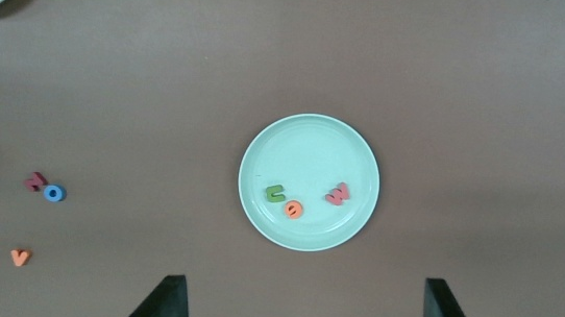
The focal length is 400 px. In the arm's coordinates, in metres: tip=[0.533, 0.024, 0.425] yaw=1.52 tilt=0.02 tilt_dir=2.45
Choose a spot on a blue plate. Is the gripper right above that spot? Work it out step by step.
Blue plate: at (306, 153)
Where the gripper would land: (323, 152)
Offset right in the picture ≈ -0.024 m
Offset up in the picture ≈ -0.002 m
Picture right, in the arm's axes = (cos(yaw), sin(yaw)) = (cos(1.52), sin(1.52)) = (0.051, 0.999)
Picture up, in the arm's axes = (-sin(yaw), cos(yaw)) = (-0.999, 0.051)
Move = offset right × picture right + offset up × picture up = -0.024 × (0.051, 0.999) + (-0.002) × (-0.999, 0.051) = (0.001, -0.024) m
Goal = tip + move = (0.533, 0.024) + (0.001, -0.024) = (0.534, 0.000) m
Length of the move = √(0.001² + (-0.024)²) = 0.024 m
Lined up (within 0.02 m)? 0.024 ≥ 0.02, so no
